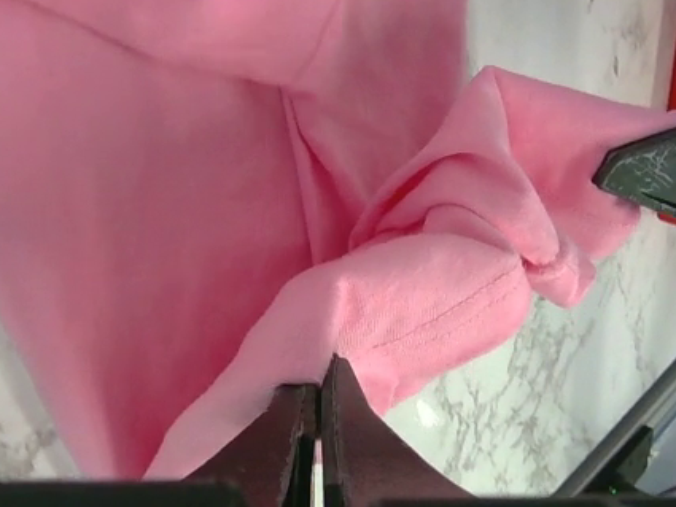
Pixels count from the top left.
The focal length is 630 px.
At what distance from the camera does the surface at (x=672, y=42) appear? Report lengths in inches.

16.9 inches

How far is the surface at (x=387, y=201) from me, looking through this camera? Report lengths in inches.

7.6 inches

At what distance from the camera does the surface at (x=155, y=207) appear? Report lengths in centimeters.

20.8 centimeters

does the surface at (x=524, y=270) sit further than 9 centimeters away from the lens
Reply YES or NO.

YES

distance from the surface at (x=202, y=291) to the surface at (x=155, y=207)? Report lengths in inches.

1.5 inches

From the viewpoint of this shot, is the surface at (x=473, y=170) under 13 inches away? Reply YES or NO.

YES

